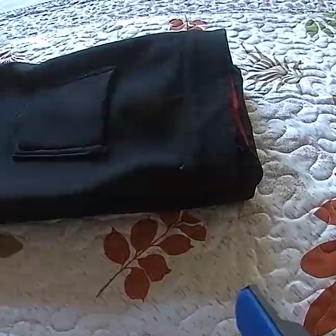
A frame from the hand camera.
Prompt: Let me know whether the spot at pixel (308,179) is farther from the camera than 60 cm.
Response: no

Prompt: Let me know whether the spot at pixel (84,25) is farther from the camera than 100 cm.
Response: no

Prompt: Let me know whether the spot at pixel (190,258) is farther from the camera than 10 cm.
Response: yes

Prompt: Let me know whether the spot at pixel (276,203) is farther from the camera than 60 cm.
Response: no

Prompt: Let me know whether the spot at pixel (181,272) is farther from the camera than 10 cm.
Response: yes

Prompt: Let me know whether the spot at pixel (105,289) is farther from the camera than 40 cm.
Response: no

